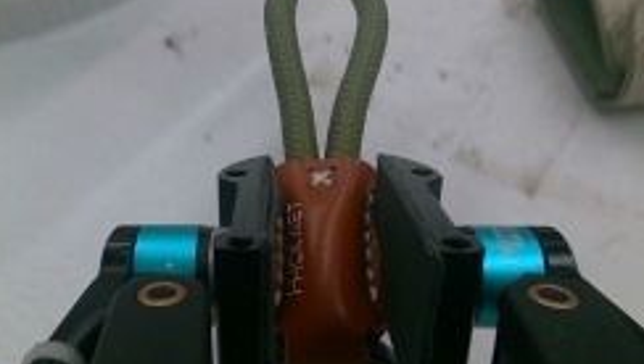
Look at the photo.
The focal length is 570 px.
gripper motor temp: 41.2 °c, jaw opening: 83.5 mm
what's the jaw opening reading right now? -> 83.5 mm
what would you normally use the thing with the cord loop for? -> holding keys or hanging on a bag
distance from the keychain seen at (323, 241) to the surface at (418, 146)? Answer in cm. -> 8.0
Which is closer to where the photo was taken from, the surface at (418, 146) or the keychain seen at (323, 241)? -> keychain seen at (323, 241)
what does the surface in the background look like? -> it's a whitish surface with a few darker smudges on it.
Does the surface at (555, 159) fall at a range of less than 10 cm from the camera? -> No
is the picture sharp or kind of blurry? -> a bit blurry and low-res
Going by depth from the camera, is the surface at (420, 130) the nearer one relative to the surface at (463, 30)? -> Yes
